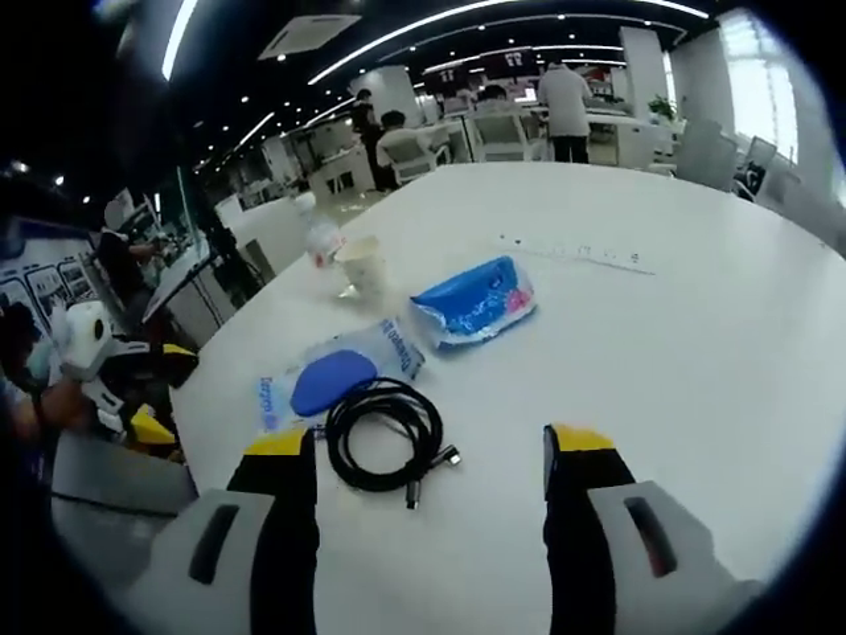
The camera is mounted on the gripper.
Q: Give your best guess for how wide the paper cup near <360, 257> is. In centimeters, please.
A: Roughly 5.6 cm
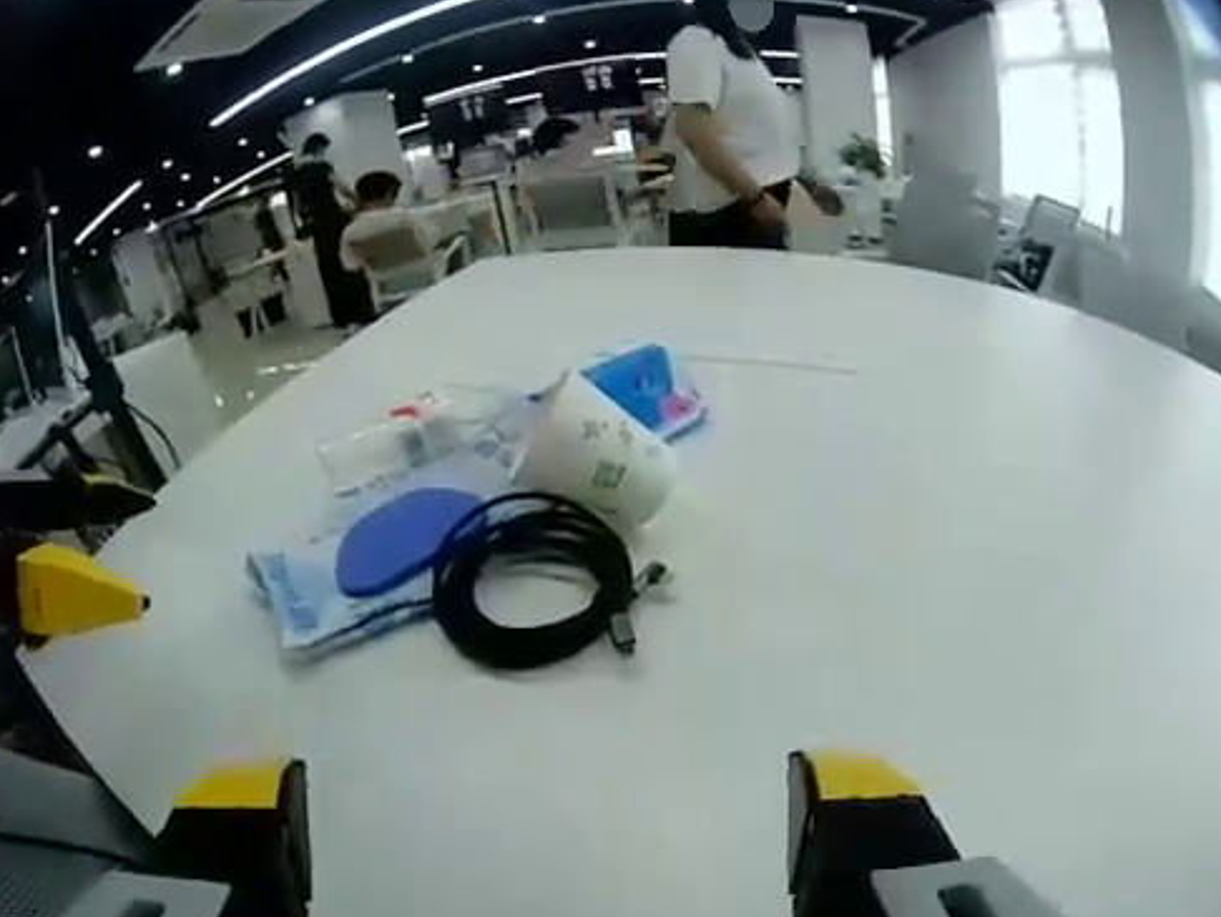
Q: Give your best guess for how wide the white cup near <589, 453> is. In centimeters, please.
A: Roughly 5.7 cm
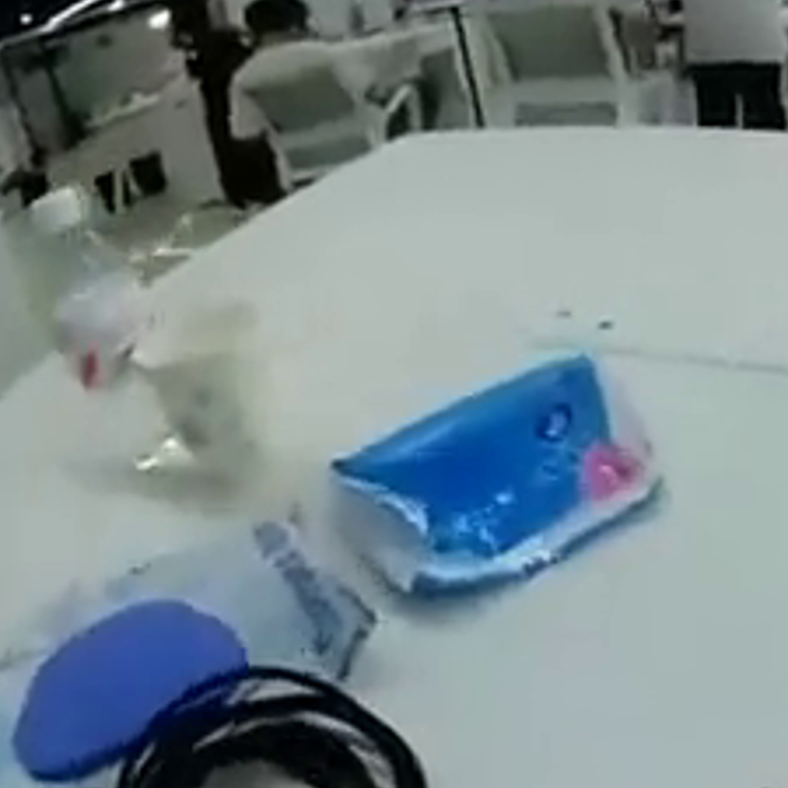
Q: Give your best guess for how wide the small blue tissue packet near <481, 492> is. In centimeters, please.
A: Roughly 8.0 cm
